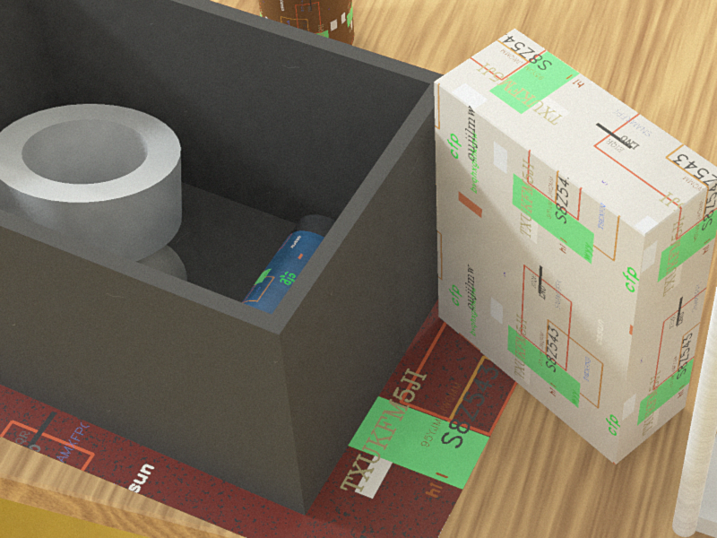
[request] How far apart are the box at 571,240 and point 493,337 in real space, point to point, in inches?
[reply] 5.8 inches
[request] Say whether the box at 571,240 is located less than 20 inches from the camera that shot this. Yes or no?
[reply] No
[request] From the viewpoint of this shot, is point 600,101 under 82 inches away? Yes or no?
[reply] Yes
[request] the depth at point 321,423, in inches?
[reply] 35.7 inches
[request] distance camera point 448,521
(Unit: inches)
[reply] 36.5 inches
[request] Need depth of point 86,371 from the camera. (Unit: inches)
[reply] 36.8 inches
